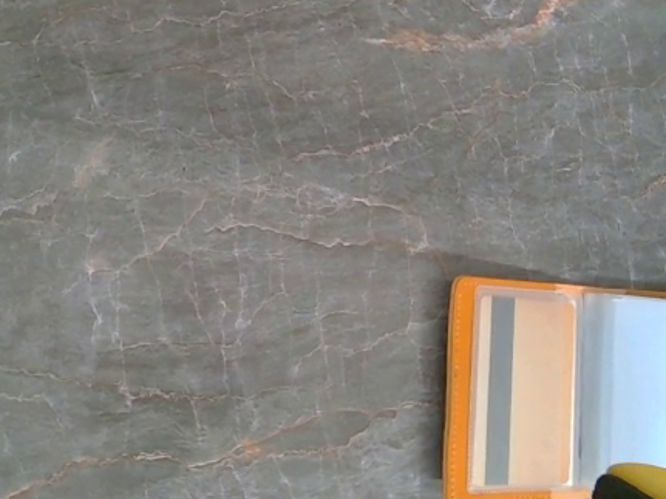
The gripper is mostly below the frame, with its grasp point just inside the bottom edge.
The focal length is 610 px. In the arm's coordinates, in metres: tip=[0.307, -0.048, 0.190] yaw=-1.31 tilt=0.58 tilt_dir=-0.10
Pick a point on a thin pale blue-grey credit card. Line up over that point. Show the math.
Thin pale blue-grey credit card: at (640, 382)
Where the gripper would land: (208, 379)
Error right in the picture: about 0.206 m
Error up in the picture: about -0.006 m
Picture right, in the arm's axes = (cos(yaw), sin(yaw)) = (cos(-1.31), sin(-1.31)) = (0.258, -0.966)
Picture up, in the arm's axes = (-sin(yaw), cos(yaw)) = (0.966, 0.258)
Move = error right * picture right + error up * picture up = 0.206 * (0.258, -0.966) + (-0.006) * (0.966, 0.258) = (0.047, -0.201) m
Goal = tip + move = (0.307, -0.048) + (0.047, -0.201) = (0.354, -0.249) m
Distance to move = sqrt(0.047^2 + (-0.201)^2) = 0.206 m
Lined up before moving (within 0.02 m)? 0.206 >= 0.02, so no
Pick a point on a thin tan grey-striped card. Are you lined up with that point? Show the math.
Thin tan grey-striped card: at (541, 388)
Where the gripper would land: (208, 379)
Error right in the picture: about 0.154 m
Error up in the picture: about -0.008 m
Picture right, in the arm's axes = (cos(yaw), sin(yaw)) = (cos(-1.31), sin(-1.31)) = (0.258, -0.966)
Picture up, in the arm's axes = (-sin(yaw), cos(yaw)) = (0.966, 0.258)
Move = error right * picture right + error up * picture up = 0.154 * (0.258, -0.966) + (-0.008) * (0.966, 0.258) = (0.032, -0.151) m
Goal = tip + move = (0.307, -0.048) + (0.032, -0.151) = (0.339, -0.199) m
Distance to move = sqrt(0.032^2 + (-0.151)^2) = 0.154 m
Lined up (within 0.02 m)? 0.154 >= 0.02, so no
